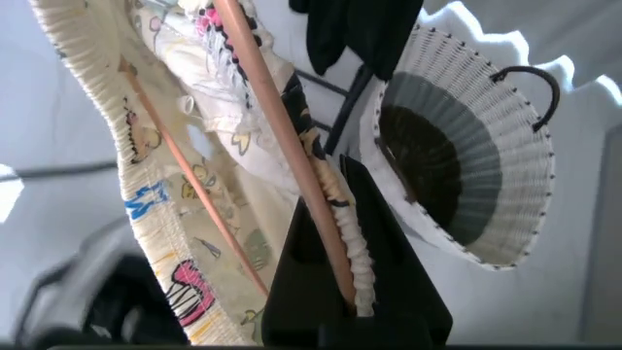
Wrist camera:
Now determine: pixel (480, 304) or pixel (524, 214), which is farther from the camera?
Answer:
From the camera's viewpoint, the farther of pixel (480, 304) and pixel (524, 214) is pixel (480, 304).
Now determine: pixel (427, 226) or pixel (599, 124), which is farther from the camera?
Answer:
From the camera's viewpoint, the farther of pixel (427, 226) and pixel (599, 124) is pixel (599, 124).
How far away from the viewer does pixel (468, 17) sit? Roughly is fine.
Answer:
Pixel (468, 17) is at a depth of 121 cm.
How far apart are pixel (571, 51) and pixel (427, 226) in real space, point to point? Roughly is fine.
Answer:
The 3D distance between pixel (571, 51) and pixel (427, 226) comes to 108 cm.
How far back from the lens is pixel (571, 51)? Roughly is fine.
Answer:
The depth of pixel (571, 51) is 116 cm.
